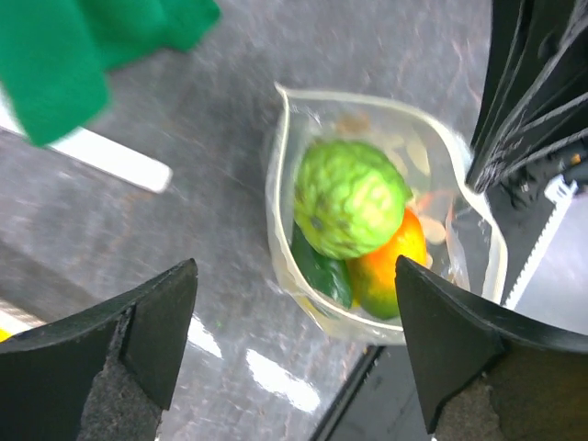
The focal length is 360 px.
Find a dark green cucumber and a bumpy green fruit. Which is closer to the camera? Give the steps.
Dark green cucumber: pixel (325, 275), depth ≈ 25.9 cm
Bumpy green fruit: pixel (352, 193), depth ≈ 20.1 cm
Comparison: 20.1 < 25.9
Closer: bumpy green fruit
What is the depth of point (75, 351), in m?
0.068
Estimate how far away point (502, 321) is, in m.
0.083
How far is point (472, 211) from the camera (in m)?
0.219
